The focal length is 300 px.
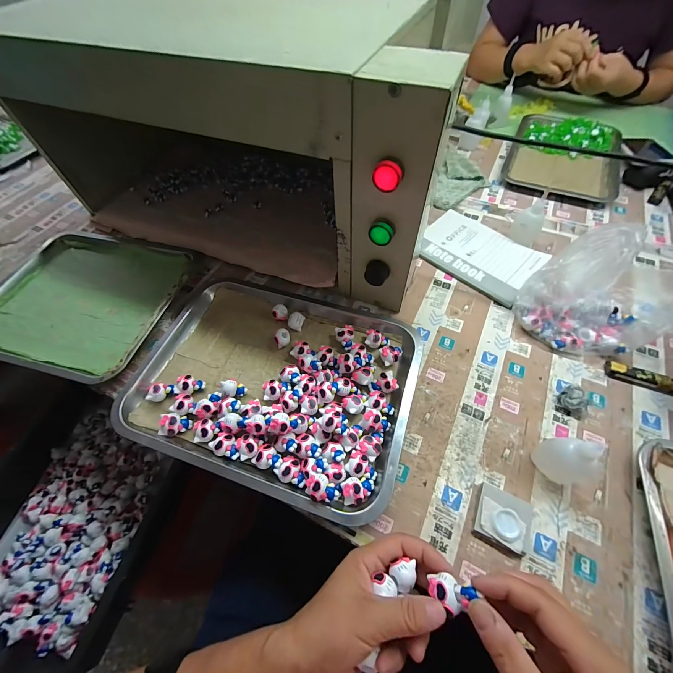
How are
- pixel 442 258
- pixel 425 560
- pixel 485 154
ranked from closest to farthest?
pixel 425 560
pixel 442 258
pixel 485 154

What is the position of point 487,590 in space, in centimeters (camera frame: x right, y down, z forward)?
(10.9, 18.4, 21.9)

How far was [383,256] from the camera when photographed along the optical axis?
0.385m

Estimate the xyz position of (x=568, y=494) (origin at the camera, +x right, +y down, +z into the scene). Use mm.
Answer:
(252, 171, 327)

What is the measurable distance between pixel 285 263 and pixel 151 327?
22.4cm

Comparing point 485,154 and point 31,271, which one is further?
point 485,154

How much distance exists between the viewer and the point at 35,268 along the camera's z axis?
54.9 centimetres

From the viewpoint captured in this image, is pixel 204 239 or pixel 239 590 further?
pixel 204 239

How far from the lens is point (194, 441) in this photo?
350 mm

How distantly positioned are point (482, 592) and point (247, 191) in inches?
26.97

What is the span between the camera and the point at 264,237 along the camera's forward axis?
54.1cm

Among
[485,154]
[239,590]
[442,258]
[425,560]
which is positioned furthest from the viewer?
[485,154]

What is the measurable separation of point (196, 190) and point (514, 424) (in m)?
0.707

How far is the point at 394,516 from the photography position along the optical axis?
0.319 metres

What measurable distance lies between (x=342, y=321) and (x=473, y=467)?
250 millimetres

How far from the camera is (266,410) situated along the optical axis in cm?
36.6

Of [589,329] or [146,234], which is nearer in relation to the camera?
[589,329]

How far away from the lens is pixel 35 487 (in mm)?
556

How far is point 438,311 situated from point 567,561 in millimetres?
313

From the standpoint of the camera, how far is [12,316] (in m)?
0.487

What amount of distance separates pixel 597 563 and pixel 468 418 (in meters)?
0.171

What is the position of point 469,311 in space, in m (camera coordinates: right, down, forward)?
(0.200, -0.037, 0.456)

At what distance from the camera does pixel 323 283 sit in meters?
0.477
